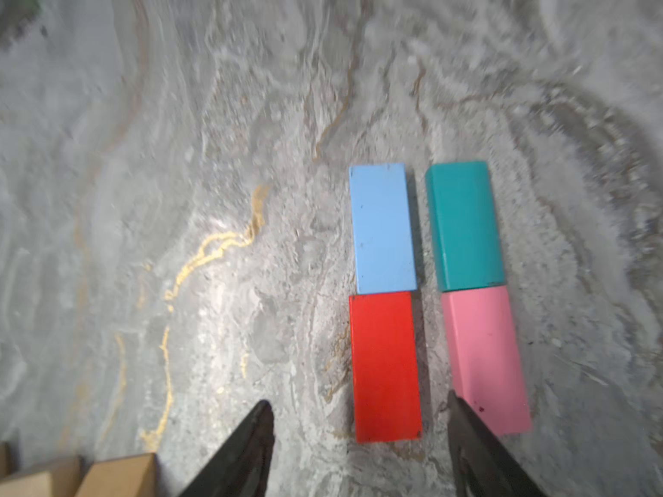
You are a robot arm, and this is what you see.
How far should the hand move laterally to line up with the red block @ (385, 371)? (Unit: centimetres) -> right by 0.9
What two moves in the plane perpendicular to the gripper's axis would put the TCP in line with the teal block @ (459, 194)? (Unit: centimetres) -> right by 4.7 / up by 4.8
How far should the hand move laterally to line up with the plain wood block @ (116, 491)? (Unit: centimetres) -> left by 10.3
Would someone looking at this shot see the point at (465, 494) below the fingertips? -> yes
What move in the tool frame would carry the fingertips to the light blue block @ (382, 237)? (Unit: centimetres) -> right by 0.8 / up by 3.2 / forward by 6.4
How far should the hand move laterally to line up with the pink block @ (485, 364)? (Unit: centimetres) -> right by 5.5
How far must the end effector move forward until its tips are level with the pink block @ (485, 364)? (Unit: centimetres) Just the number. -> 3.4
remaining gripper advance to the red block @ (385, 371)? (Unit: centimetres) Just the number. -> 3.1
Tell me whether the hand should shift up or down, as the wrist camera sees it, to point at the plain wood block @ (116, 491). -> down
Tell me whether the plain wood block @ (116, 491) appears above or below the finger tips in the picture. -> below
